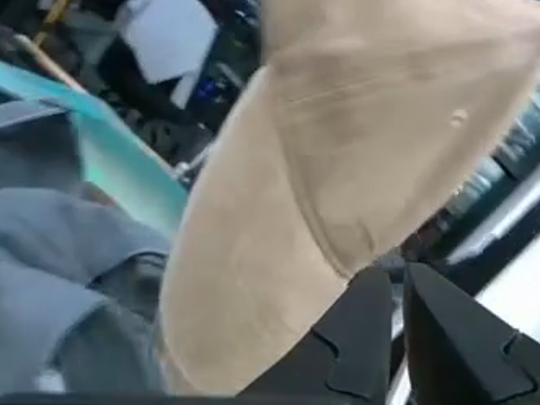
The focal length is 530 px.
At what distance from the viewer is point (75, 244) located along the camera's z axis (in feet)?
1.026

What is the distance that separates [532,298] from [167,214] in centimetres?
325.6

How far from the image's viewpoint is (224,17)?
11.310 ft

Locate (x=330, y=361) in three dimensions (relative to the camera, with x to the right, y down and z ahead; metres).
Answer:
(0.008, 0.019, 0.065)

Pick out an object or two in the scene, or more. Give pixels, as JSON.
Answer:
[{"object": "raised tan hat", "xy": [359, 172]}]

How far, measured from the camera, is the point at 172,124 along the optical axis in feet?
11.489

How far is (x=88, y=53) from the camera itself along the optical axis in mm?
3407

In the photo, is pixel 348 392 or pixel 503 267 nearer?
pixel 348 392

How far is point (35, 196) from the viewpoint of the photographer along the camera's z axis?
30.7 cm

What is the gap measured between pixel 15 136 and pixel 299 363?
1.173 feet

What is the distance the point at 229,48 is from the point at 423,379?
3.580 metres

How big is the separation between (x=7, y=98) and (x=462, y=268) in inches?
25.36

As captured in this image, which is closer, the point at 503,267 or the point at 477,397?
the point at 477,397

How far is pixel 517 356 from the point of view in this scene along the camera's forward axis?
2.49 inches

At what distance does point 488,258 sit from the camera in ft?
2.527

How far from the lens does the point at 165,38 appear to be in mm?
3332

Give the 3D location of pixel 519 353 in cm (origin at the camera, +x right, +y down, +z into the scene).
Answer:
(3.2, 1.9, 6.4)
